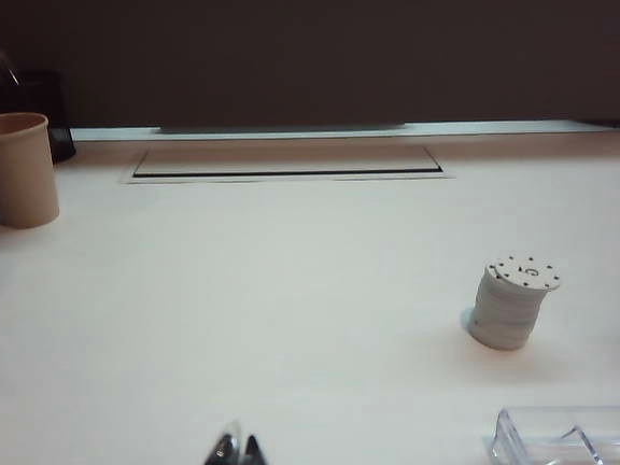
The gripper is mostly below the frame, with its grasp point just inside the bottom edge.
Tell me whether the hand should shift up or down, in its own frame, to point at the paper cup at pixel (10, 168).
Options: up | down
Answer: down
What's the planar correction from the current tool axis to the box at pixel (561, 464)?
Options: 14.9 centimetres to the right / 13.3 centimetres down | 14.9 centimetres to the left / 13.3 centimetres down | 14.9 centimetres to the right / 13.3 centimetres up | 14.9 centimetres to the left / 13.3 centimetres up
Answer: 14.9 centimetres to the right / 13.3 centimetres down
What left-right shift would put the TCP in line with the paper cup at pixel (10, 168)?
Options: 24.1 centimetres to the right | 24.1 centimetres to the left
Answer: 24.1 centimetres to the left
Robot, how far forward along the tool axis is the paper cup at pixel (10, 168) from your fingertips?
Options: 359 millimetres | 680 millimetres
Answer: 359 millimetres
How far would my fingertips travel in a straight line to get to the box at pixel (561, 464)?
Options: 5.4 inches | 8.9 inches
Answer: 8.9 inches
